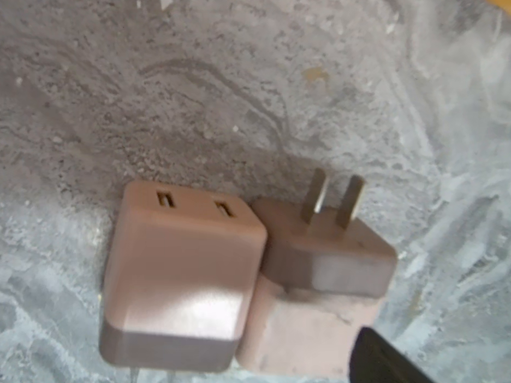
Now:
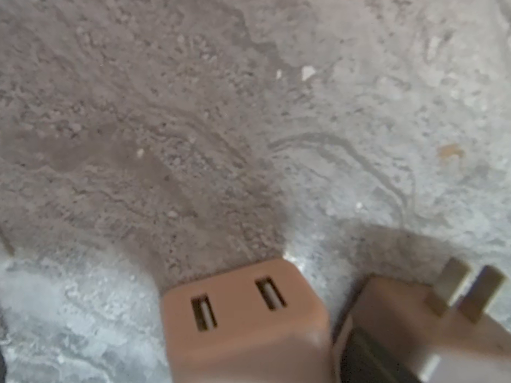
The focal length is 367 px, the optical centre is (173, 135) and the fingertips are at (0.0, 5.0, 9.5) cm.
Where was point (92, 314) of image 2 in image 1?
out of view
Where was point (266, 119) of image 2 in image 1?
[132, 46]
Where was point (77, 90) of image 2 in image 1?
out of view
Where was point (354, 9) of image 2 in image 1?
out of view
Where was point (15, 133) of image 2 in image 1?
out of view
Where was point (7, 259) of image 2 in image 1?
out of view
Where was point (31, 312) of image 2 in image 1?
out of view
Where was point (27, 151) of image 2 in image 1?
out of view
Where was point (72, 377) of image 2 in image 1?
out of view
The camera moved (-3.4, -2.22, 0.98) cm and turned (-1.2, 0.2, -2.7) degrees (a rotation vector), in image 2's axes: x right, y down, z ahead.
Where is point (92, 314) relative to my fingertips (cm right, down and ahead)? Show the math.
Same point in image 1: out of view, so can't triangulate
Depth by eye ≈ 10.3 cm
Right of the camera ≈ -2.3 cm
Down from the camera ≈ 4.7 cm
From the fingertips = (right, down, depth) − fingertips = (-2.3, 4.7, 10.3) − (0.0, 5.0, 9.5) = (-2.3, -0.3, 0.8) cm
If I closed now, would that point be between the fingertips? maybe
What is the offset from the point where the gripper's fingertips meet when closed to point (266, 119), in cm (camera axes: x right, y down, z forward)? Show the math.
Same point in image 1: (132, 46)
Lens distortion: small
Corrected for the turn = (132, 46) rotated by (1.2, -0.2, 2.7) degrees = (135, 36)
Disparity in x = 135 − 266 = -131 px
Pixels from centre = 135 − 173 = -38 px
Depth = (focal length × move right − pixels from centre × move ahead) ÷ disparity = (367 × (-3.4) − (-38) × 0.98) ÷ (-131) = (-1247.8 − (-37.24)) ÷ (-131) = -1210.56 ÷ (-131) = 9.2 cm
Right of the camera = (x − centre x) × depth ÷ focal length = (266 − 173) × 9.2 ÷ 367 = 2.3 cm
Down from the camera = (y − centre y) × depth ÷ focal length = (119 − 135) × 9.2 ÷ 367 = -0.4 cm
From the fingertips = (right, down, depth) − fingertips = (2.3, -0.4, 9.2) − (0.0, 5.0, 9.5) = (2.3, -5.4, -0.3) cm
If I closed now, would that point be between the fingertips? no
